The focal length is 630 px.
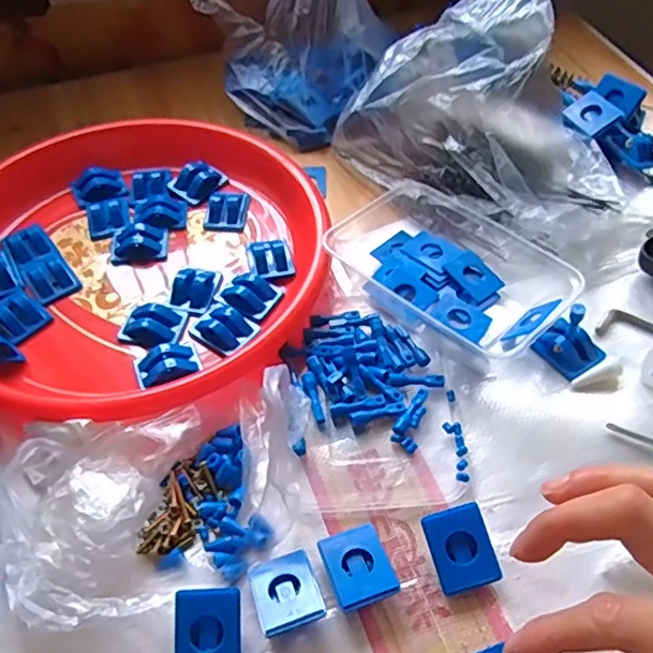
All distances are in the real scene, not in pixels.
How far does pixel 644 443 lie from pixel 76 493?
1.126 ft

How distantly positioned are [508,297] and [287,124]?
26.7 cm

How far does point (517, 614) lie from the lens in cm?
33.2

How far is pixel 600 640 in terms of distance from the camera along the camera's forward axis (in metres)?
0.20

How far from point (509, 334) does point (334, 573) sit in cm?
21.7

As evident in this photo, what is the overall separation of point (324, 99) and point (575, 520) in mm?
477

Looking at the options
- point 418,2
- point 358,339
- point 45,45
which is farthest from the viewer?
point 418,2

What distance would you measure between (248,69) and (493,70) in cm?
24.4

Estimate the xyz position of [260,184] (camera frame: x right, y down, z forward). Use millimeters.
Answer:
(-57, -121, 555)

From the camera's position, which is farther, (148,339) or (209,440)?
(148,339)

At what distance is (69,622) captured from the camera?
308 millimetres

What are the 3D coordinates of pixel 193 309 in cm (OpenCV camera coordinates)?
(-9.9, -1.2, 47.4)

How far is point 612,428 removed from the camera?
0.40 metres

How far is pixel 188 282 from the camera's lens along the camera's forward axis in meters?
0.48

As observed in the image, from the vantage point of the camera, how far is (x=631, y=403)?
0.42 meters

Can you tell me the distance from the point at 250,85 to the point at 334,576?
1.530 feet

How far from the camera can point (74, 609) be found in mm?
315

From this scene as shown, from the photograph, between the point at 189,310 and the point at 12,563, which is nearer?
the point at 12,563

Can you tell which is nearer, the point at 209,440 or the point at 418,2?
the point at 209,440

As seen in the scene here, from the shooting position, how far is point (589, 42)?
0.71 m

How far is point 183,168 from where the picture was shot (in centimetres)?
56.2

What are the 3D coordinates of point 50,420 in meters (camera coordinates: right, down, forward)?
(-0.170, 0.059, 0.390)

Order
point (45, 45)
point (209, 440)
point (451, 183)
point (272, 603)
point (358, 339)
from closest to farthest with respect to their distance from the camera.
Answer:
point (272, 603) < point (209, 440) < point (358, 339) < point (451, 183) < point (45, 45)
